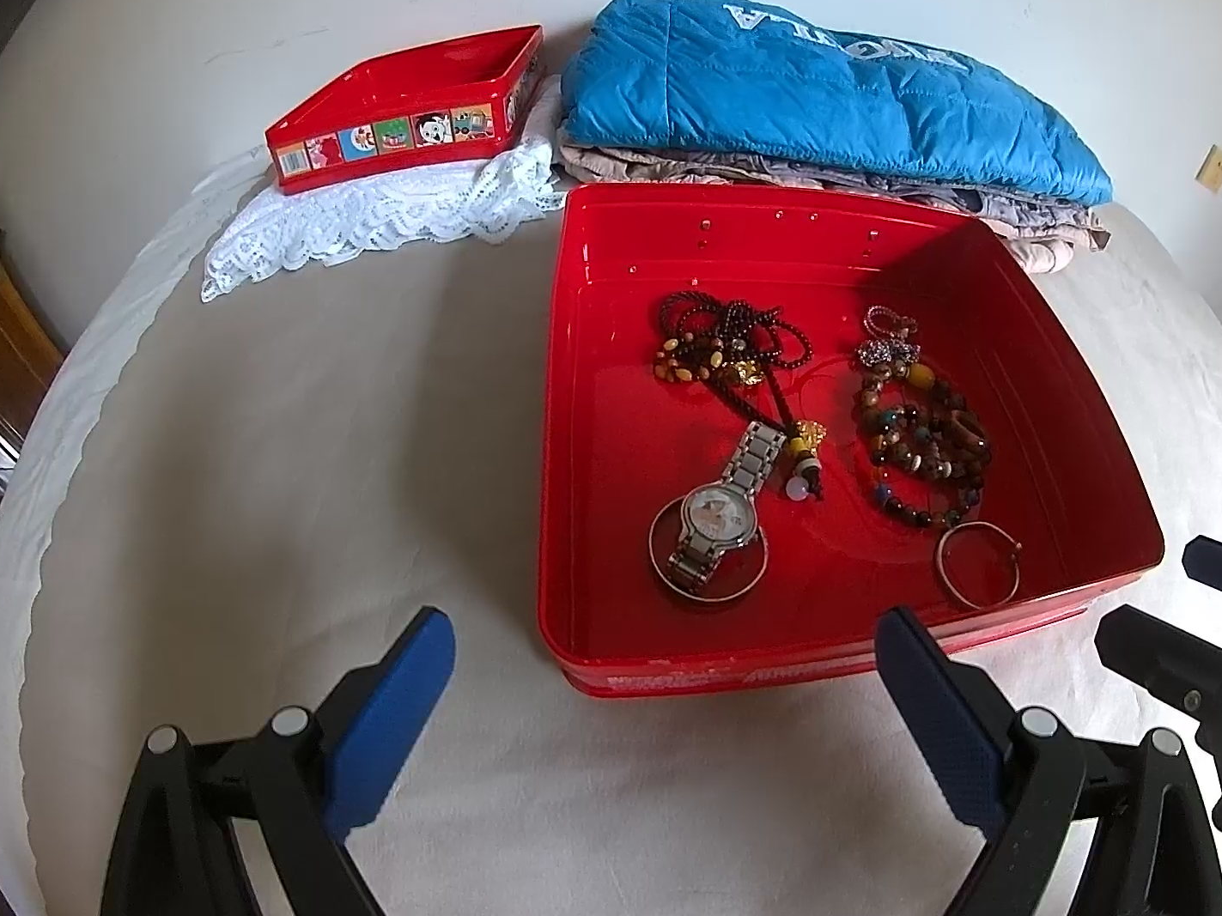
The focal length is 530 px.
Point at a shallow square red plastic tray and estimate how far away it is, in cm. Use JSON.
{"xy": [627, 439], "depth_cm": 24.1}
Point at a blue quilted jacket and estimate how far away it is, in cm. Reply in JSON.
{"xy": [670, 70], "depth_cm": 28.9}
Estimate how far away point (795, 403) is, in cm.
25.9
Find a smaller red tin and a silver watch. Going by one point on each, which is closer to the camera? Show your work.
Smaller red tin: at (440, 101), depth: about 30.4 cm
Silver watch: at (717, 512), depth: about 20.6 cm
Comparison: 20.6 < 30.4
Answer: silver watch
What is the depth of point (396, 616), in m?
0.19
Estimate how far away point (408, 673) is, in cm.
8.2
